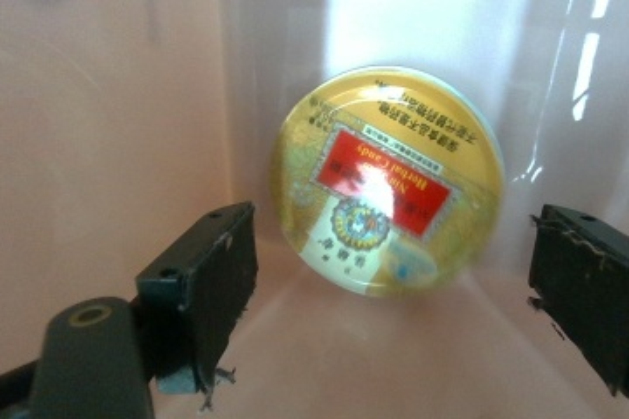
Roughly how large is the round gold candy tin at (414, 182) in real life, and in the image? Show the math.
Actual size ≈ 6.9 cm
Edge pixels: (271, 182), (502, 182)
Size in the image = 502 − 271 = 231 px
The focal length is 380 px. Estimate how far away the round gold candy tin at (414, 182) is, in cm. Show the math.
Depth = focal length × actual size ÷ size in the image = 380 × 6.9 ÷ 231 = 11.4 cm
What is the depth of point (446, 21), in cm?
11.4
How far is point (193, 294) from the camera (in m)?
0.066
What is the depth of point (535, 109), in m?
0.122
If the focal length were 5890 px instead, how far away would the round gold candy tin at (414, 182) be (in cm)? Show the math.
Depth = focal length × actual size ÷ size in the image = 5890 × 6.9 ÷ 231 = 175.9 cm
